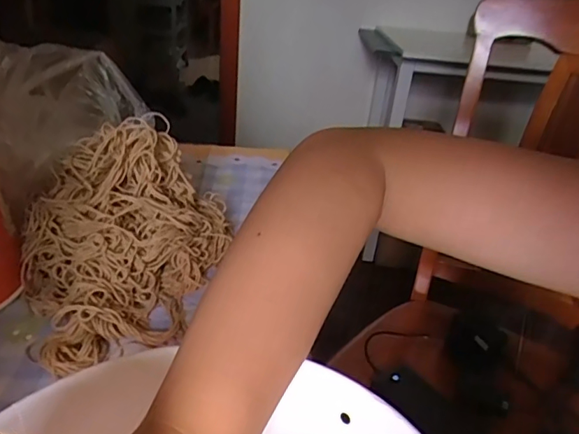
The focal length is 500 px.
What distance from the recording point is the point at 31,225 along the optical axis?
0.43 meters

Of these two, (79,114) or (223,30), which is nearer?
(79,114)

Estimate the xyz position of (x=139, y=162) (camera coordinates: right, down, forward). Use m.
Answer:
(-0.135, -0.049, 0.447)

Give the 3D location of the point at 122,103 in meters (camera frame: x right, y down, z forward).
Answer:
(-0.214, -0.144, 0.634)

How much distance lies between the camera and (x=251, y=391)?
0.16 m

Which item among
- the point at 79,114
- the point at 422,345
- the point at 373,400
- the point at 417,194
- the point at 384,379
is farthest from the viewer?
the point at 422,345

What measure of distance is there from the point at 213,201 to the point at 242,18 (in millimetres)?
1063

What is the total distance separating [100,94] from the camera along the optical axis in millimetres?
582

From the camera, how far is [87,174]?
0.46 m

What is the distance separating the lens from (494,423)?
702 mm

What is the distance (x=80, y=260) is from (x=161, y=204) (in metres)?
0.08

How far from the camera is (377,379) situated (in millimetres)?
738

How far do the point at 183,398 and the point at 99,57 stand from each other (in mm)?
550

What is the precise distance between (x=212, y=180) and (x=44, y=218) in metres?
0.26

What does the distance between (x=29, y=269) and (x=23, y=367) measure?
10.1 cm

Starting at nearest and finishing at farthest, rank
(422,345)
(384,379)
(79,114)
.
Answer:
(79,114), (384,379), (422,345)

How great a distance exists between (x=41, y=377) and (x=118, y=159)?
19.7 cm

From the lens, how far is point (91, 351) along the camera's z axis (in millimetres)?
360

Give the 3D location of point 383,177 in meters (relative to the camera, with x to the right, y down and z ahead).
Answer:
(0.043, -0.018, 0.227)

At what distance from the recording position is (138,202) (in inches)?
17.14

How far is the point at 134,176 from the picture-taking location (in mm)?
457

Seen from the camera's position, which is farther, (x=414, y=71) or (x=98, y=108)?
(x=414, y=71)

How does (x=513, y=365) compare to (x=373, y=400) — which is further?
(x=513, y=365)
